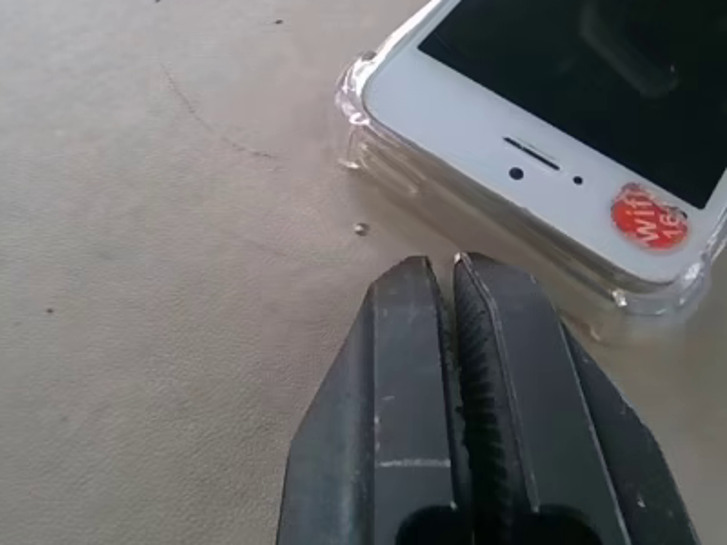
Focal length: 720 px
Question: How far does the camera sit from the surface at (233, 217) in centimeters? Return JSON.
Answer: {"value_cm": 10.7}

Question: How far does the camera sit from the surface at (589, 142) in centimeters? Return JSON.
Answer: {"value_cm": 10.4}

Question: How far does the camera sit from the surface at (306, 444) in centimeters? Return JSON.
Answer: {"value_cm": 7.1}

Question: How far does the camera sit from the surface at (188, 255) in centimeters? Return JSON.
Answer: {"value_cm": 10.3}

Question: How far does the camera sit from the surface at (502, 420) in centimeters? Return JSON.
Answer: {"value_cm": 6.5}

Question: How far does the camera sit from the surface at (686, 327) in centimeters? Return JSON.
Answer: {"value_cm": 10.2}

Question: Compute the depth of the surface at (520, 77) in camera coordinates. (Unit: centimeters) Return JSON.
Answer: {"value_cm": 10.9}

